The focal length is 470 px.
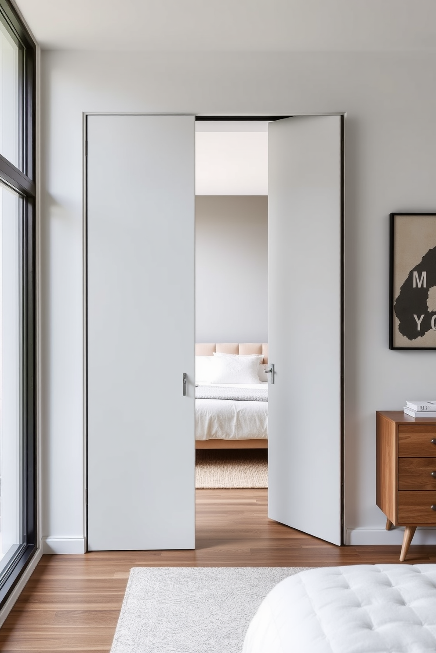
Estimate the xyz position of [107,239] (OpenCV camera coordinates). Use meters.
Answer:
(-0.62, -0.48, 2.62)

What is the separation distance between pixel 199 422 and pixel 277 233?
1.85 m

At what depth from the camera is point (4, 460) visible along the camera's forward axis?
2.22 metres

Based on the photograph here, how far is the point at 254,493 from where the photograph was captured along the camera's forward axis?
11.4ft

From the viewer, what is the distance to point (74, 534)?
2.62 m

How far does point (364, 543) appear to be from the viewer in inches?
106

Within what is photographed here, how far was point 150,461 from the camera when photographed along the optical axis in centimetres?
263

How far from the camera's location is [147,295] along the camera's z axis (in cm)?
263

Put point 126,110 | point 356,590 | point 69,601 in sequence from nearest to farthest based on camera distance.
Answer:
point 356,590 → point 69,601 → point 126,110

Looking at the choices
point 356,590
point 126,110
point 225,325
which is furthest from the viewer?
point 225,325

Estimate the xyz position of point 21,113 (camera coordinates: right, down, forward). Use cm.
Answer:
(-103, -112, 248)

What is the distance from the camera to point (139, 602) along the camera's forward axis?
82.8 inches

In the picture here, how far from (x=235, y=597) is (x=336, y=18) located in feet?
9.24

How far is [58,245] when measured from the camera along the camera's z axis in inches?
103

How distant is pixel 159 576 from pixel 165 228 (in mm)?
1802

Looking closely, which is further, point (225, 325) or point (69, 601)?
point (225, 325)

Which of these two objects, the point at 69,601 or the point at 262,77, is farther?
the point at 262,77

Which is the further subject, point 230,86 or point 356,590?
point 230,86

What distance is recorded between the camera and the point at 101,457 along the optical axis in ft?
8.62

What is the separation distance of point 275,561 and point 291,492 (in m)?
0.44

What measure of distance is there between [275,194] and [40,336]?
161 centimetres

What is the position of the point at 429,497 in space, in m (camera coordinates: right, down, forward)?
(1.07, 0.87, 2.39)

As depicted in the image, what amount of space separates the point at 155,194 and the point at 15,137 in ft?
2.46
